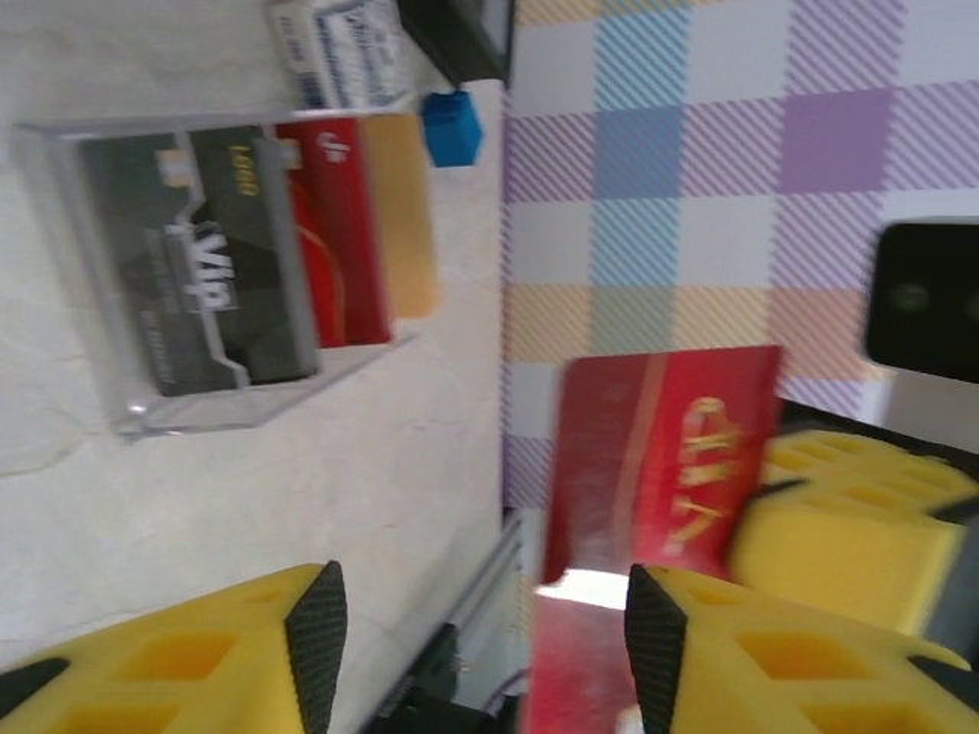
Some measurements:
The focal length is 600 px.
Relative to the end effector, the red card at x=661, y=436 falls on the right.
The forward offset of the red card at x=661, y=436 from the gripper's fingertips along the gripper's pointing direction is 0.016 meters.
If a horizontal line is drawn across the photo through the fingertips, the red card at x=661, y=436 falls above it.
